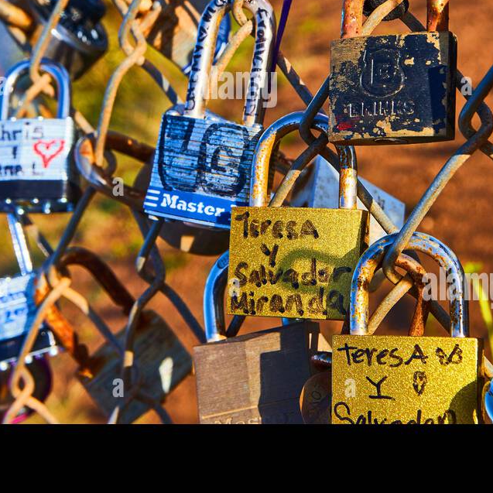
(1) Checking: how far is the brass padlock @ (292,244) from my camera right now in millimeters?
Solution: The brass padlock @ (292,244) appears at a camera distance of 469 millimetres.
(2) I'm trying to figure out if the surface at (147,346) or the surface at (443,124) is closer to the camera. Which?
Solution: Weighing the surface at (147,346) against the surface at (443,124) for camera distance, the nearer is the surface at (443,124).
(3) How much distance separates the camera from the black rusty padlock @ (395,70) in millimeters?
Solution: In camera coordinates, the black rusty padlock @ (395,70) has a depth of 446 millimetres.
(4) More than 260 millimetres between the camera and the surface at (398,77)? Reply YES or NO.
Solution: YES
(5) What's the range from the camera to the surface at (266,376) in millimeters?
Solution: Looking through the camera, the surface at (266,376) is about 490 millimetres away.
(6) How far does the brass padlock @ (292,244) sit from the black rusty padlock @ (395,70) in millimeters?
Solution: In the real scene, the black rusty padlock @ (395,70) and the brass padlock @ (292,244) are separated by 69 millimetres, point to point.
